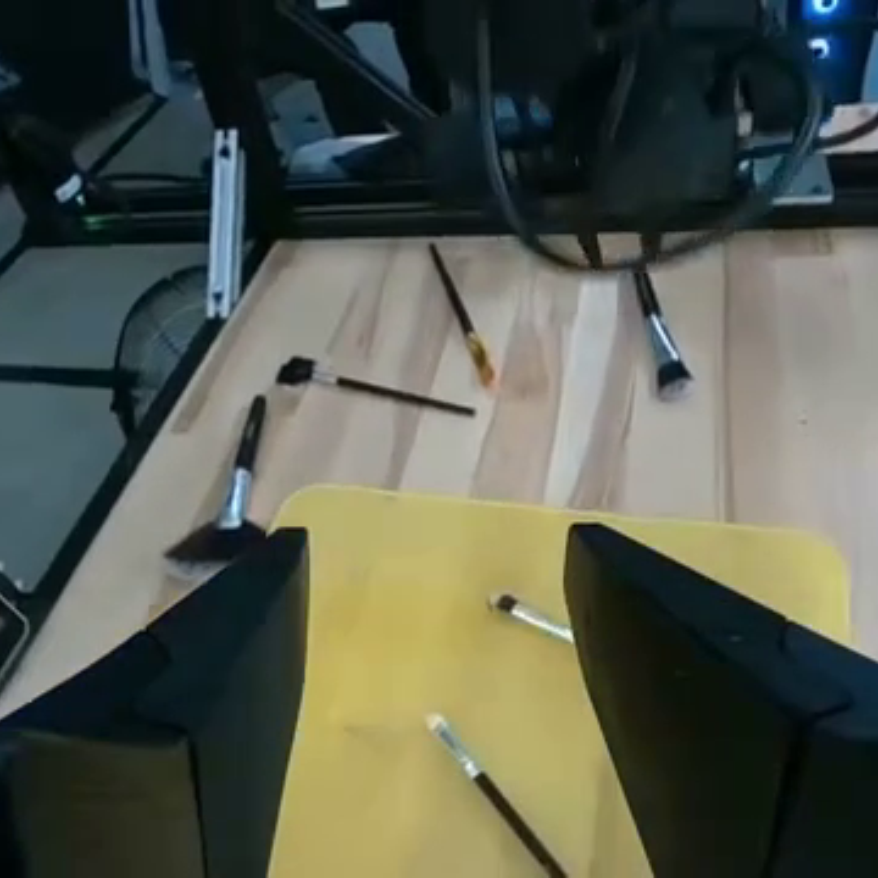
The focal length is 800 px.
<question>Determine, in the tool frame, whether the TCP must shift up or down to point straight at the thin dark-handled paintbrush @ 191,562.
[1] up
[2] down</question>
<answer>2</answer>
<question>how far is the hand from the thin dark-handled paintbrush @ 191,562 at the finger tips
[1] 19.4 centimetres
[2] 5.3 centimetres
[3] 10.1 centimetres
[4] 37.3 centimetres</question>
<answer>4</answer>
